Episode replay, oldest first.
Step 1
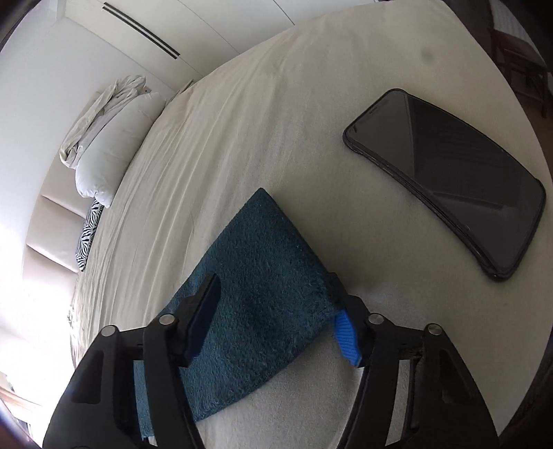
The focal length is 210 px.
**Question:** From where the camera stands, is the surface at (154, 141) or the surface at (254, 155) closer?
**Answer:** surface at (254, 155)

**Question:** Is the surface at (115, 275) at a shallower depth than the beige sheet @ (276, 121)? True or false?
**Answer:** false

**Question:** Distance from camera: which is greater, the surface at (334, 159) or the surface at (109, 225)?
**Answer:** surface at (109, 225)

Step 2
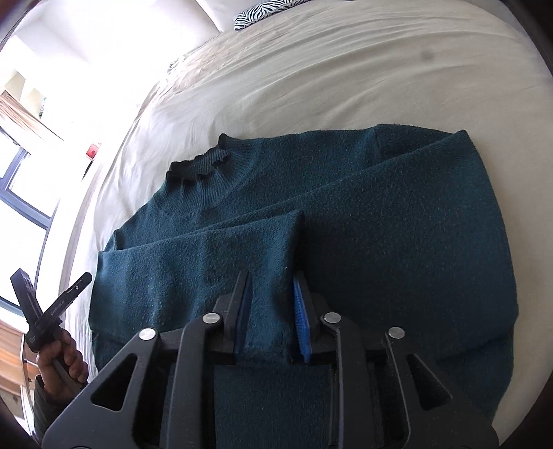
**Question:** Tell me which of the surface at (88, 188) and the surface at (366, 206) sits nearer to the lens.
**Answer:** surface at (366, 206)

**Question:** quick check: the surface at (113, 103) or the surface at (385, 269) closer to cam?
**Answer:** surface at (385, 269)

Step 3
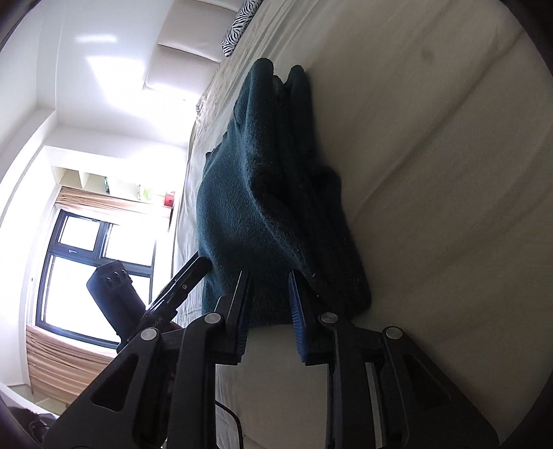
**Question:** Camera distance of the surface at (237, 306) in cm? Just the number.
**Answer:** 8.8

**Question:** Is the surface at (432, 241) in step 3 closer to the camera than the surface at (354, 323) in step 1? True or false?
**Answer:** false

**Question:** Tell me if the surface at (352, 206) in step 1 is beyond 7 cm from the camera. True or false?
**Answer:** true

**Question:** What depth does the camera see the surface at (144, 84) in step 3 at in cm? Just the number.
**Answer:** 146.9

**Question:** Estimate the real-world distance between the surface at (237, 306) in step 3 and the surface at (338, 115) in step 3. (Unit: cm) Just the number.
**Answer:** 17.3

